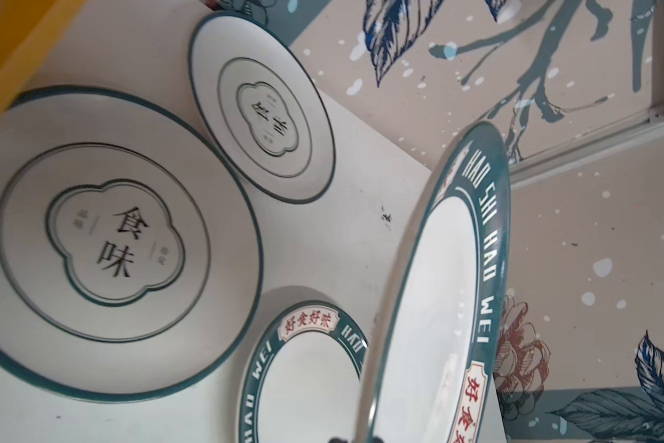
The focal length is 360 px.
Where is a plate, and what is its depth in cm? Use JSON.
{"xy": [93, 231], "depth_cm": 21.3}
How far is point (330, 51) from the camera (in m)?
0.439
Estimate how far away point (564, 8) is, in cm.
44.2
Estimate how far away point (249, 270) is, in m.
0.287
